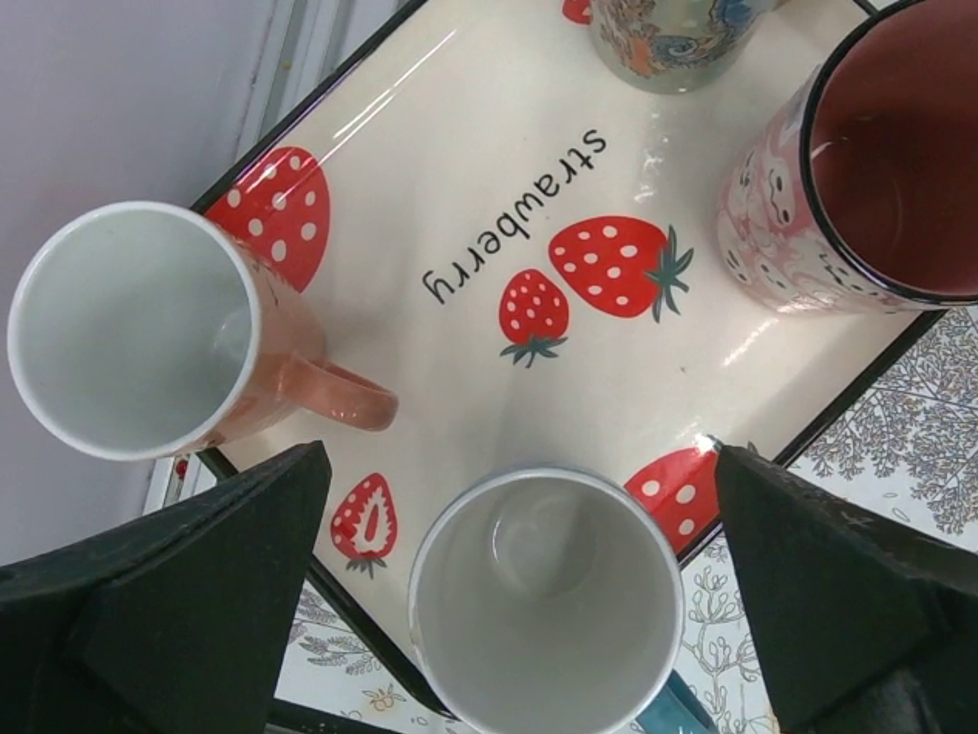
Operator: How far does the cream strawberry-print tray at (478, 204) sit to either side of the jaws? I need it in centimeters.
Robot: left by 2.2cm
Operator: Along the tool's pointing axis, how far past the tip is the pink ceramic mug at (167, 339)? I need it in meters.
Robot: 0.109m
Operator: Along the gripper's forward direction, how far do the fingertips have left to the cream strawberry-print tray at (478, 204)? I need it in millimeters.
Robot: 178mm
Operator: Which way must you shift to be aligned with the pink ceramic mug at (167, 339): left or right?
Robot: left
